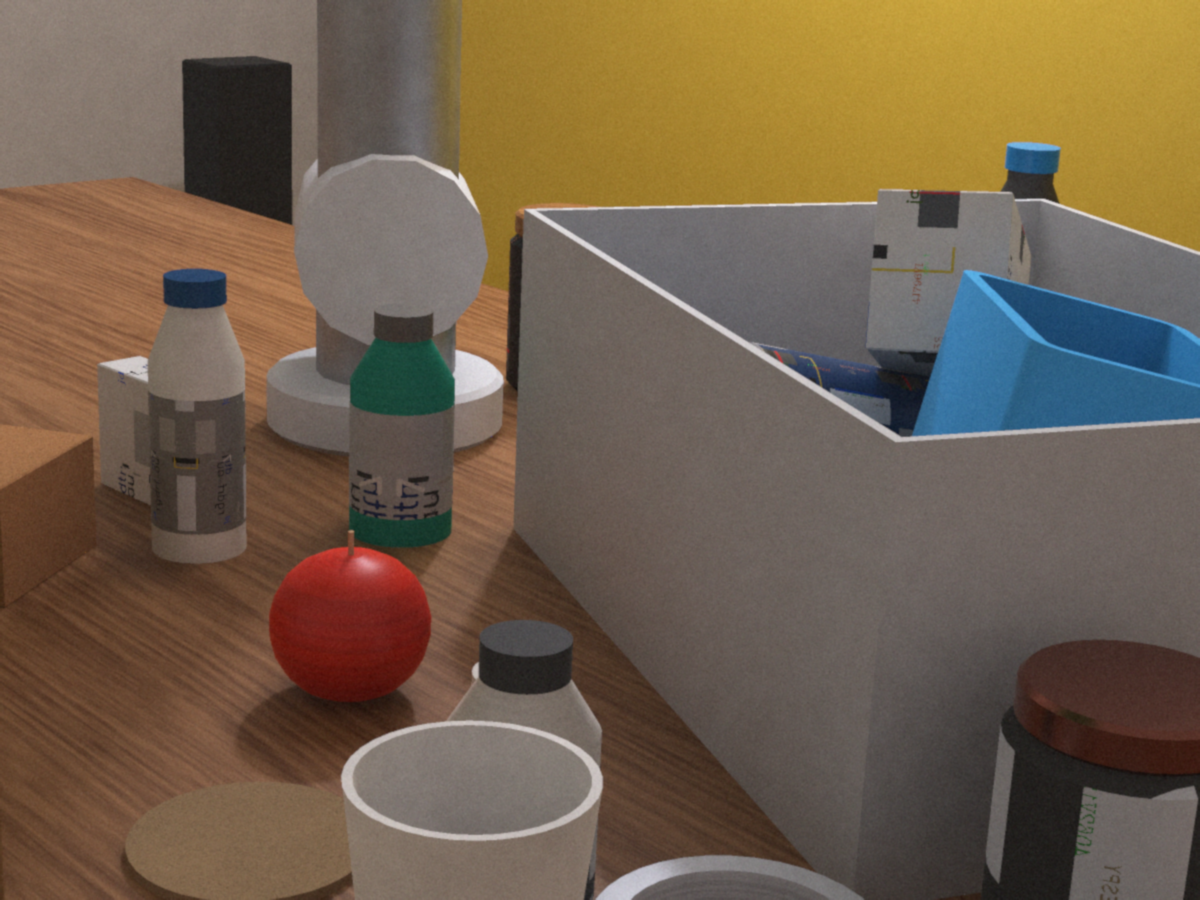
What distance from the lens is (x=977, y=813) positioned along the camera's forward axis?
68.8 centimetres

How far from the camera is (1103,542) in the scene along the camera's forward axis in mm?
672

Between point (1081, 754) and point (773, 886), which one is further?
point (773, 886)

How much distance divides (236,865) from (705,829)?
0.172 metres

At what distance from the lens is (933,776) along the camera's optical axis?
0.677m

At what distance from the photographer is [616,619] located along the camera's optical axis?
895mm

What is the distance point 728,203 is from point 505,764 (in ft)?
3.981

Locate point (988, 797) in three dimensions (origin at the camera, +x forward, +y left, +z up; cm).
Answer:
(68.8, -13.5, -12.1)

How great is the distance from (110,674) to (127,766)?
0.089 m

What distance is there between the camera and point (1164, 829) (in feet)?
1.944

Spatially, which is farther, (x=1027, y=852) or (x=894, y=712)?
(x=894, y=712)

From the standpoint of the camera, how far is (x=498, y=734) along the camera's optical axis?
578mm

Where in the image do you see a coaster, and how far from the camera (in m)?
[243, 844], 0.700 m

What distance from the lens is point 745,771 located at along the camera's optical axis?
0.764 meters

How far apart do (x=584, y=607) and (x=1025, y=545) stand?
0.317m

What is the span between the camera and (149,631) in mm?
889

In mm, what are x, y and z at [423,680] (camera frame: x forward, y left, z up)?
(851, 76, -99)

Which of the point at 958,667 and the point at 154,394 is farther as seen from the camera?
the point at 154,394
